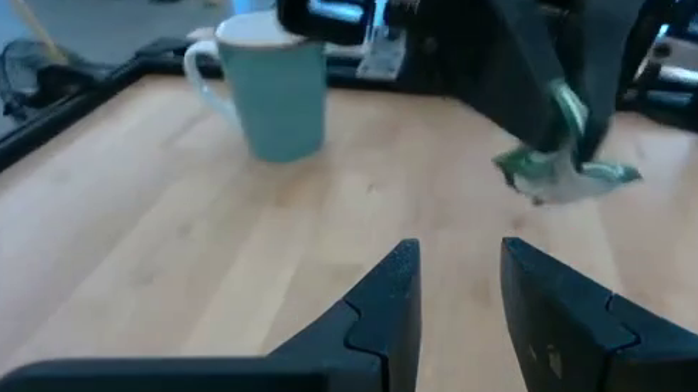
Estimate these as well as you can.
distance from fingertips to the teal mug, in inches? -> 12.5 inches
